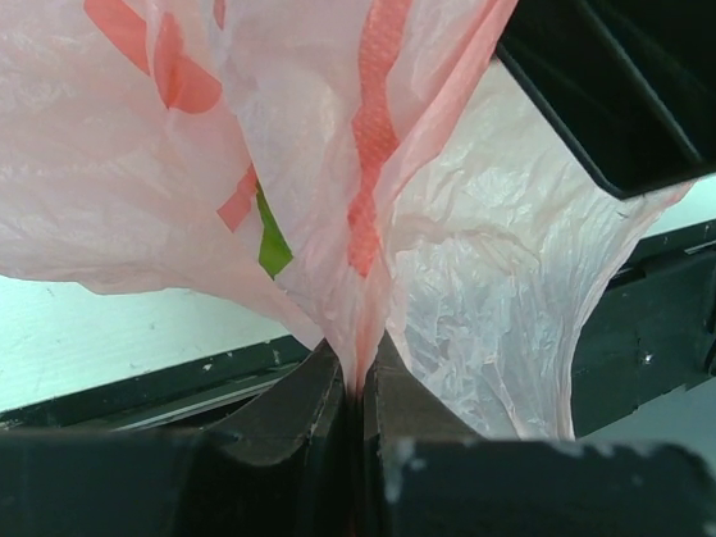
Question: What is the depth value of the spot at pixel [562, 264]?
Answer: 34.3 cm.

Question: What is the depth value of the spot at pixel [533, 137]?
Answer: 30.6 cm.

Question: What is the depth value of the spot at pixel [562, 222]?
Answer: 33.2 cm.

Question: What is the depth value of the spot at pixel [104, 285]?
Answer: 25.2 cm.

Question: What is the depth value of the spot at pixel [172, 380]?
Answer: 28.3 cm.

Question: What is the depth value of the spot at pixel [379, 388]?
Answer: 9.5 cm.

